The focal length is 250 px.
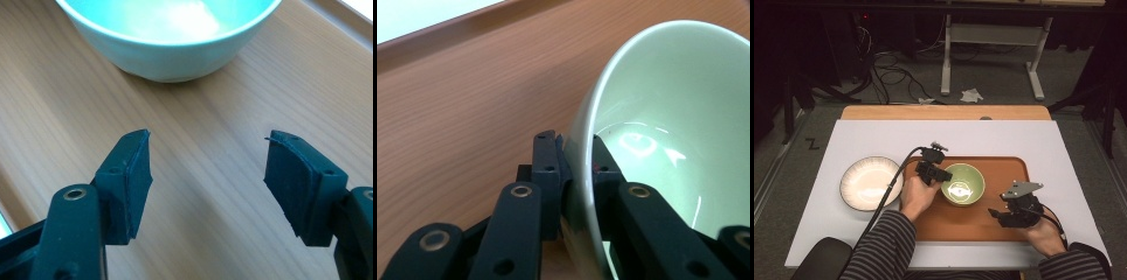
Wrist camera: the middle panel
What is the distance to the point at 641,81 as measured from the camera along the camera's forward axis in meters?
0.120

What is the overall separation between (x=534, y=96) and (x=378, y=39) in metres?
0.085

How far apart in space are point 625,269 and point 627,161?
7.8 centimetres

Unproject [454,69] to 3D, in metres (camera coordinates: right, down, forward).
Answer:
(-0.058, -0.037, 0.129)

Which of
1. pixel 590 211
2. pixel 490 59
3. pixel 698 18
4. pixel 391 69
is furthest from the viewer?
pixel 698 18

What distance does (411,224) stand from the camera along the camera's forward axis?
0.106 metres

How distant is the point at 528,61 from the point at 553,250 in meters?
0.104

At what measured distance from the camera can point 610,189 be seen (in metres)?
0.078

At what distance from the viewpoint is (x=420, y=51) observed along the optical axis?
12.2 cm

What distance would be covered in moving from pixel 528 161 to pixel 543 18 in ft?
0.301

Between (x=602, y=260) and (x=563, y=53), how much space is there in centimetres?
12.4

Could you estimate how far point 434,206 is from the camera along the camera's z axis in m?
0.111

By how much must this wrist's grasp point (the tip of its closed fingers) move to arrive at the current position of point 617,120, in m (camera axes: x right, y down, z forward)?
(0.030, -0.018, 0.027)

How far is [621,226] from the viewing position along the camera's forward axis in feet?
0.233

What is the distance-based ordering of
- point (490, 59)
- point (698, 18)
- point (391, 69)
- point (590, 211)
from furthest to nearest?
point (698, 18)
point (490, 59)
point (391, 69)
point (590, 211)

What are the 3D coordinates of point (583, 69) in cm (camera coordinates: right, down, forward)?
(1.2, -4.4, 16.0)

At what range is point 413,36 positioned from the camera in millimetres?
115

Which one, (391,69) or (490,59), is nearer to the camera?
(391,69)

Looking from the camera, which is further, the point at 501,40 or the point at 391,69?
the point at 501,40

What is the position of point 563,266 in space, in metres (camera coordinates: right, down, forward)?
(0.000, 0.064, 0.127)

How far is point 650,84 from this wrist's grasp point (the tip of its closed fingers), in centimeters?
5.5

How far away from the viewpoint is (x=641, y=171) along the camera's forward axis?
0.142 m

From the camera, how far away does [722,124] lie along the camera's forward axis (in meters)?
0.129

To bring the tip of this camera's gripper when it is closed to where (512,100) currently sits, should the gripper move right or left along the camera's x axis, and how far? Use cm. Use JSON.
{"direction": "left", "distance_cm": 2.7}

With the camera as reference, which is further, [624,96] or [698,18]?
[698,18]

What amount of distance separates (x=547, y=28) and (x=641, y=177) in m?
0.105

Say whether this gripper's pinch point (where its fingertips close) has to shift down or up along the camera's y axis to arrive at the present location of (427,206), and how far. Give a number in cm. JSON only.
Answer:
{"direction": "down", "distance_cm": 2.3}
